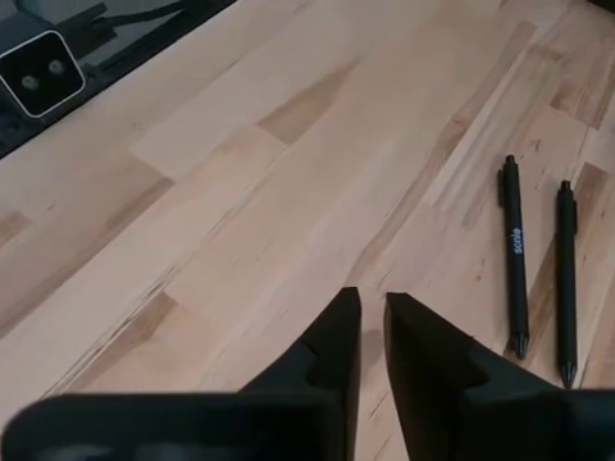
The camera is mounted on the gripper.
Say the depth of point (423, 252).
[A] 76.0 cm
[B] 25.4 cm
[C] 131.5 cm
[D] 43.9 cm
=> [B]
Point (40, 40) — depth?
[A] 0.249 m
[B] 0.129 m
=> [A]
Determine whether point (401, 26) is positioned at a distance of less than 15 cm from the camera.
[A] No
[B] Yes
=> [A]
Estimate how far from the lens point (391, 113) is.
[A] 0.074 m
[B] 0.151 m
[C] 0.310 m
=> [C]
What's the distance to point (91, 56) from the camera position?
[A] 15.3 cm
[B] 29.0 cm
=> [B]
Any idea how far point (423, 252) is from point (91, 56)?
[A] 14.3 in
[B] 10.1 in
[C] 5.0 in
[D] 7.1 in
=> [B]
